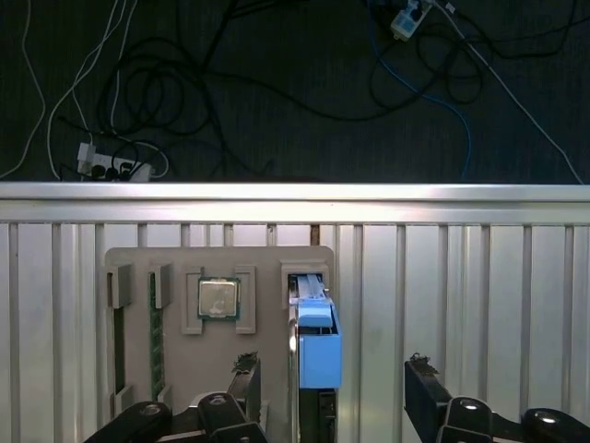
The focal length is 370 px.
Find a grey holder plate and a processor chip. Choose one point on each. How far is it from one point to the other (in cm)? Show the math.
Grey holder plate: at (267, 269), depth: about 32.8 cm
Processor chip: at (218, 298), depth: about 31.5 cm
Gap across the image: about 4.8 cm
Depth gap = 32.8 - 31.5 = 1.3 cm
Straight-line distance = sqrt(gap across the image^2 + depth gap^2) = sqrt(4.8^2 + 1.3^2) = 5.0 cm
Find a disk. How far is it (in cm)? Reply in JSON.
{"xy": [316, 346], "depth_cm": 17.8}
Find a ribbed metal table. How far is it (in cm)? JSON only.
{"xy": [461, 295], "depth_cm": 33.8}
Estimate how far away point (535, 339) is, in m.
0.338
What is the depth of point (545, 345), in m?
0.339
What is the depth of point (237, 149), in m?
1.135
